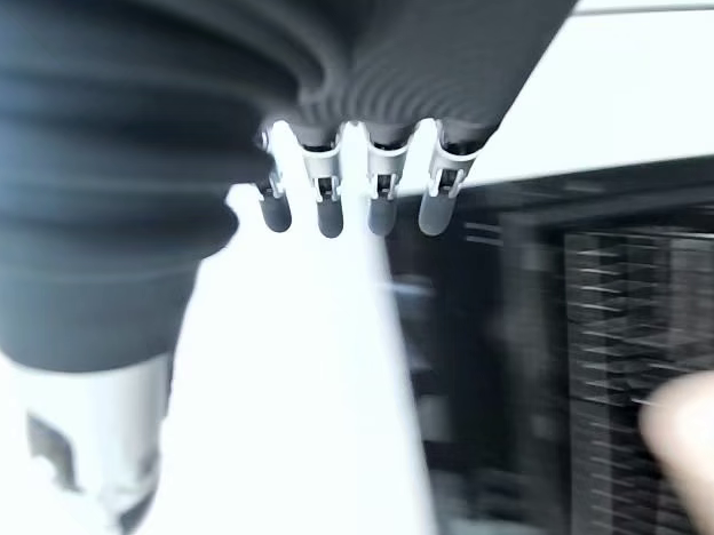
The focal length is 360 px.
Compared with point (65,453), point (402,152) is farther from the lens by 7.7cm.
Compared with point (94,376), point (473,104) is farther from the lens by 2.0cm.
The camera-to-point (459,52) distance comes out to 6.6cm.
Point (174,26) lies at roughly 4.4cm from the camera.
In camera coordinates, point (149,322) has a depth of 6.2cm.
